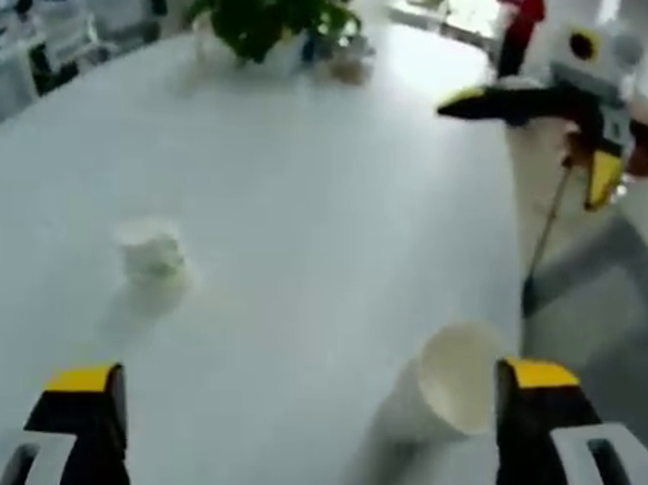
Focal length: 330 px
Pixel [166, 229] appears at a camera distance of 0.250 m.
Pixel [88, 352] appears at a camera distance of 0.237 m.
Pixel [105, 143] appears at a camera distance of 0.458 m.
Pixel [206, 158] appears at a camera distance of 0.450 m.
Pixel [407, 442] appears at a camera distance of 0.232 m.
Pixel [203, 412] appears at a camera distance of 0.228 m.
